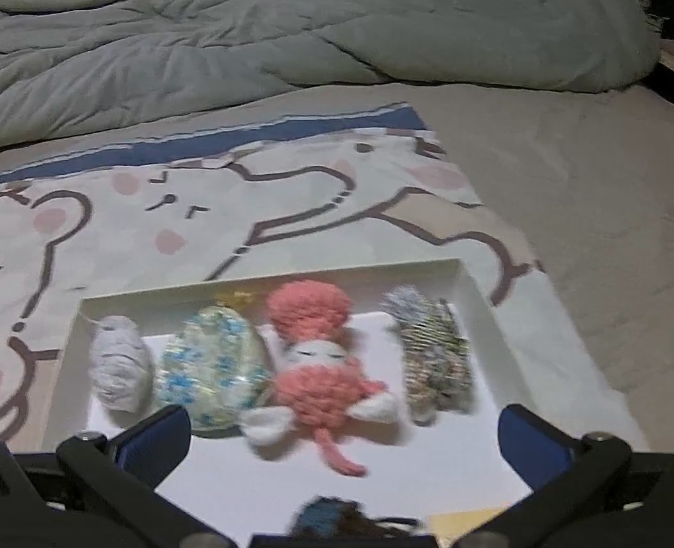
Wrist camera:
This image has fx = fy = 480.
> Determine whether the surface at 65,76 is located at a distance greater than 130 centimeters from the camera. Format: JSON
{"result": false}
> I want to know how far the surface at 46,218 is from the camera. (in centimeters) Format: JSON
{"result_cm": 48.6}
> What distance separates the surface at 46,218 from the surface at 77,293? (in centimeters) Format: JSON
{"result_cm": 14.8}
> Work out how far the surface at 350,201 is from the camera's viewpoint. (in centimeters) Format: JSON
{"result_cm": 51.0}
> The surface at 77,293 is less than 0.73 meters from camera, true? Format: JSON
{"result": true}
